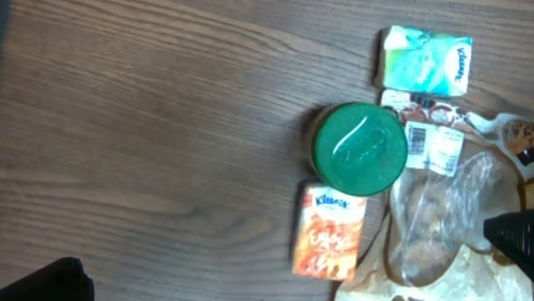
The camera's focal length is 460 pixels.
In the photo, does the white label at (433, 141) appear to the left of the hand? no
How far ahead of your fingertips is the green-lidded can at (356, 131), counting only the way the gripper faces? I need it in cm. 21
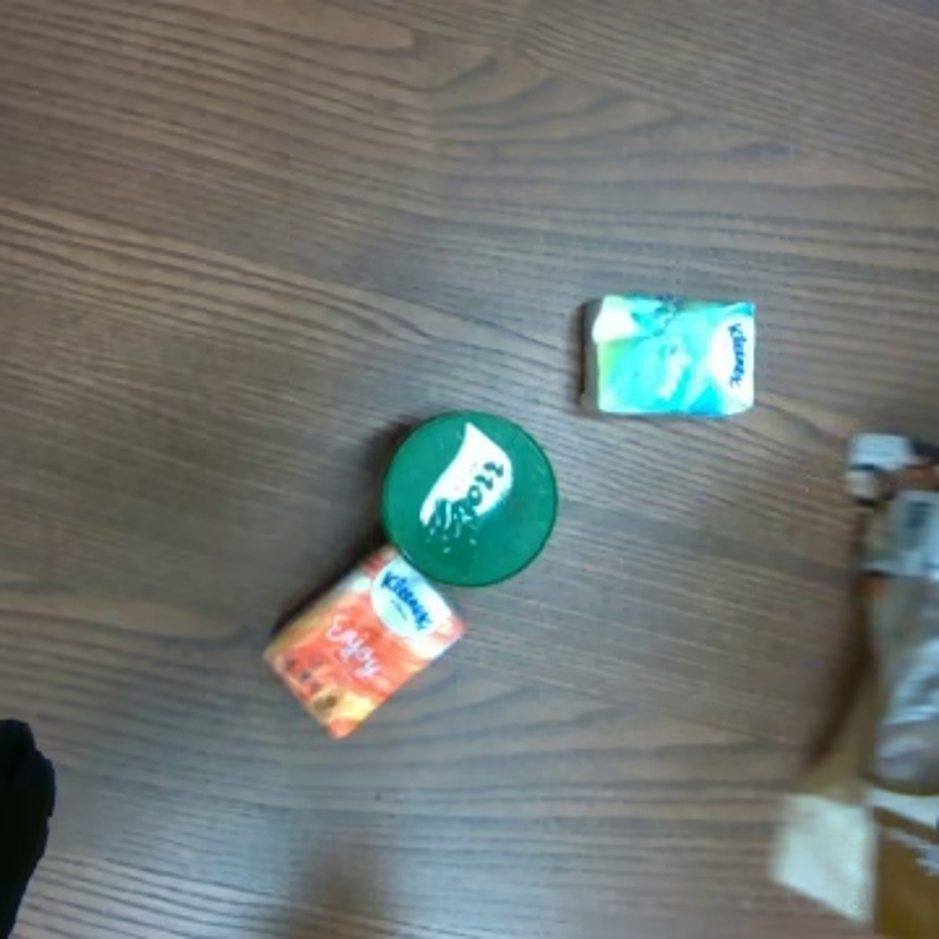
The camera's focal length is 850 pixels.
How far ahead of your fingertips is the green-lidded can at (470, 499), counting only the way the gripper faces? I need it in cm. 20
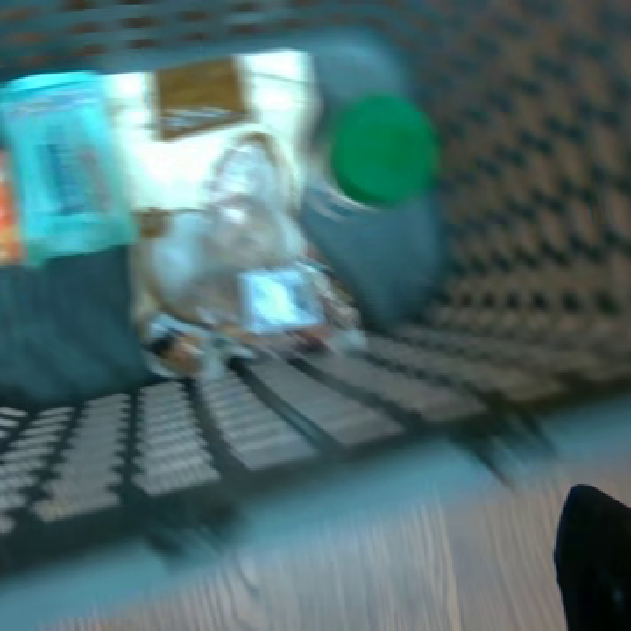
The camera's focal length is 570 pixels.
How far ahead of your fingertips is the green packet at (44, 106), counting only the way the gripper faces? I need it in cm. 33
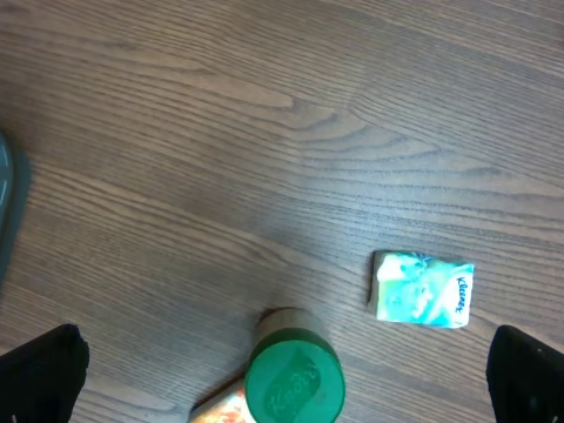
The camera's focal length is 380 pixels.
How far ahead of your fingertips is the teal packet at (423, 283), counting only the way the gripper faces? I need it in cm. 17
